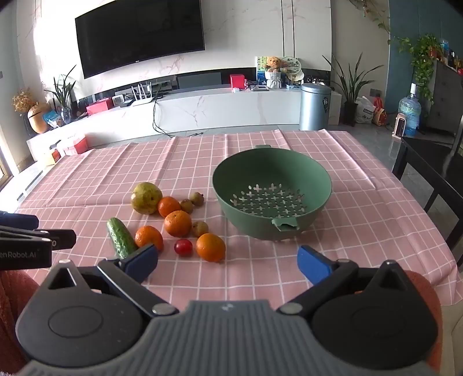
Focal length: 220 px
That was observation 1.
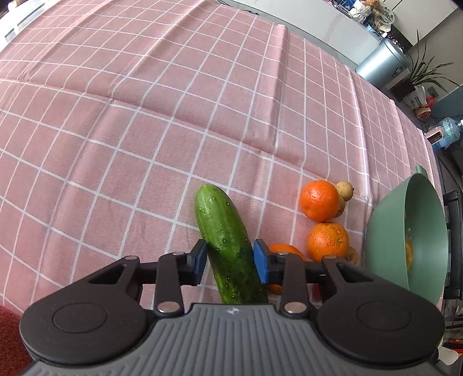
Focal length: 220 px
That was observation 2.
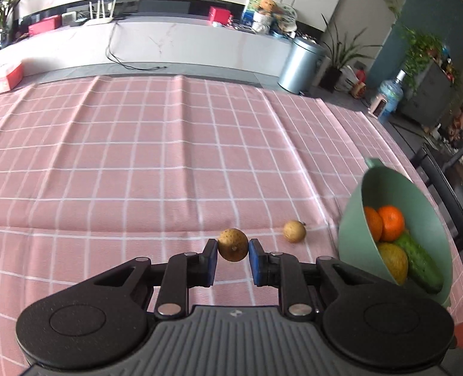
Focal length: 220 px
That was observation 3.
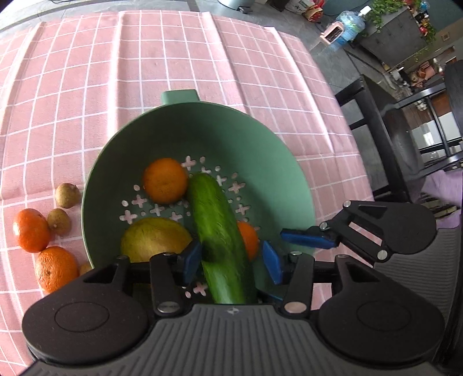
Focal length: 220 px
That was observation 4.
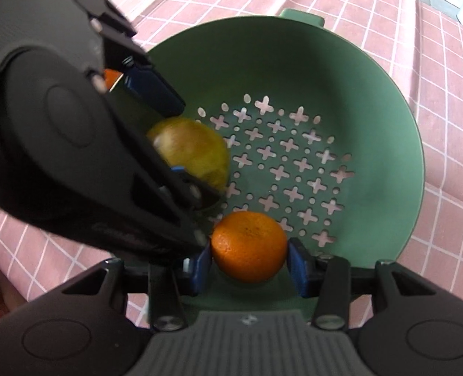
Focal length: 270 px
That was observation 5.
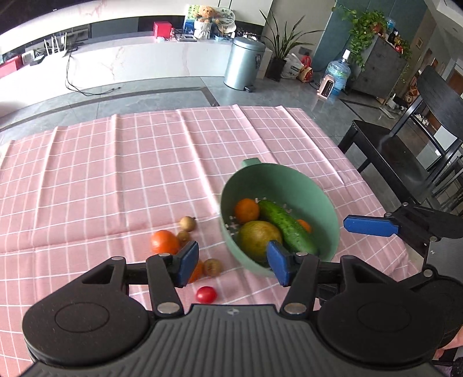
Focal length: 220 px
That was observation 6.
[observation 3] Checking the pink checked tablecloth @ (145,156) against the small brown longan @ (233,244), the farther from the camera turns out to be the pink checked tablecloth.
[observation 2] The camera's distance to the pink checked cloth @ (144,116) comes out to 0.2 metres.
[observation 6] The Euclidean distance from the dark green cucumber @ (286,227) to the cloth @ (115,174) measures 0.3 metres.
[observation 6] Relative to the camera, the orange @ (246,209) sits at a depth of 0.3 metres.
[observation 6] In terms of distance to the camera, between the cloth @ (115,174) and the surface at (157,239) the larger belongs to the cloth @ (115,174).
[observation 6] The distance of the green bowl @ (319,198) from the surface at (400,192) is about 0.5 metres.
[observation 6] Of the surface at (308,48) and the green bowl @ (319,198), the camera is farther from the surface at (308,48).
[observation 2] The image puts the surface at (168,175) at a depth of 0.2 metres.
